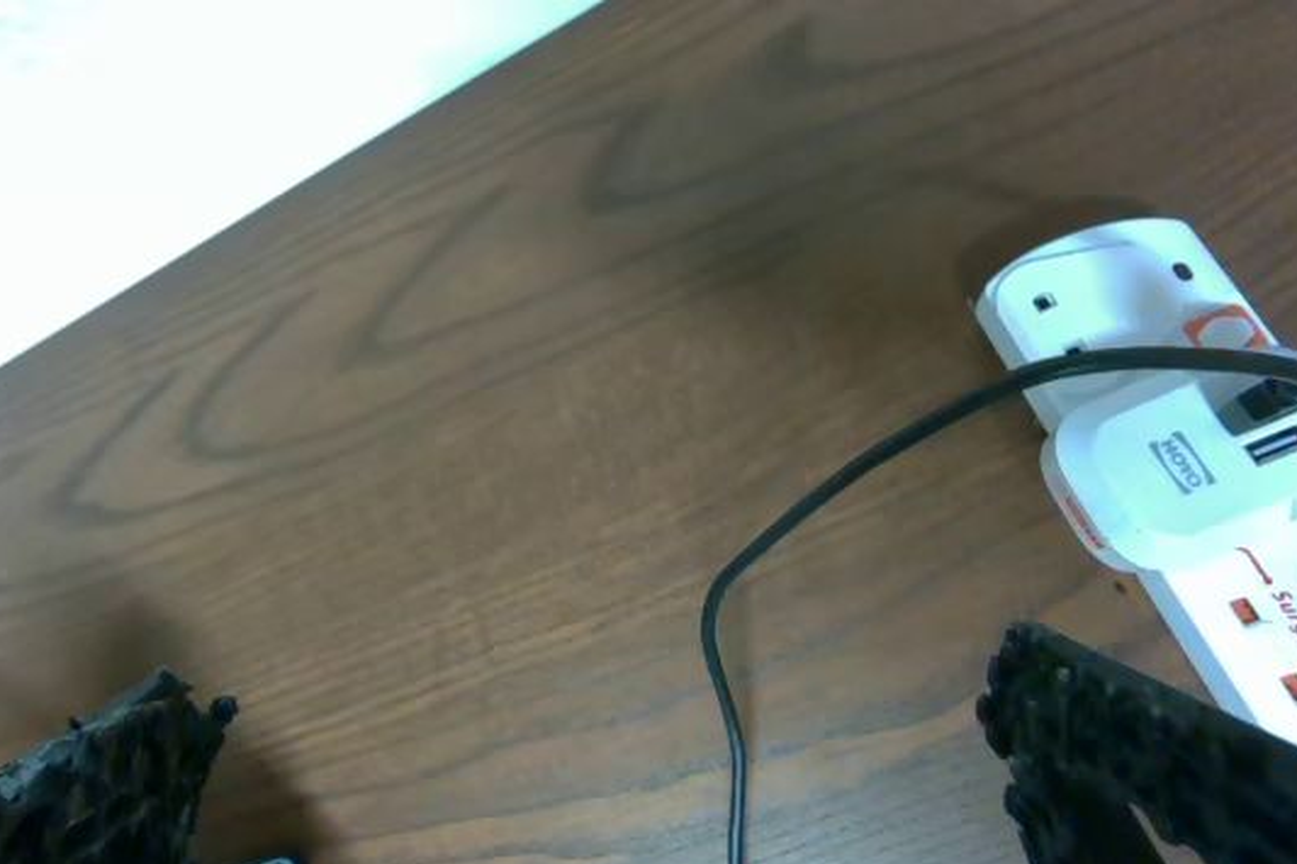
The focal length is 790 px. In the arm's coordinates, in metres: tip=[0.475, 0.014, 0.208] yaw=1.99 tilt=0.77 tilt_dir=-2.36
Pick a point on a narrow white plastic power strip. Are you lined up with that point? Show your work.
Narrow white plastic power strip: at (1125, 283)
Going straight down, the gripper lands at: (759, 682)
Gap right in the picture: about 0.126 m
Gap up in the picture: about 0.123 m
Picture right, in the arm's axes = (cos(yaw), sin(yaw)) = (cos(1.99), sin(1.99)) = (-0.407, 0.913)
Picture up, in the arm's axes = (-sin(yaw), cos(yaw)) = (-0.913, -0.407)
Move = gap right * picture right + gap up * picture up = 0.126 * (-0.407, 0.913) + 0.123 * (-0.913, -0.407) = (-0.164, 0.065) m
Goal = tip + move = (0.475, 0.014) + (-0.164, 0.065) = (0.311, 0.079) m
Length of the move = sqrt((-0.164)^2 + 0.065^2) = 0.176 m
Lined up (within 0.02 m)? 0.176 >= 0.02, so no
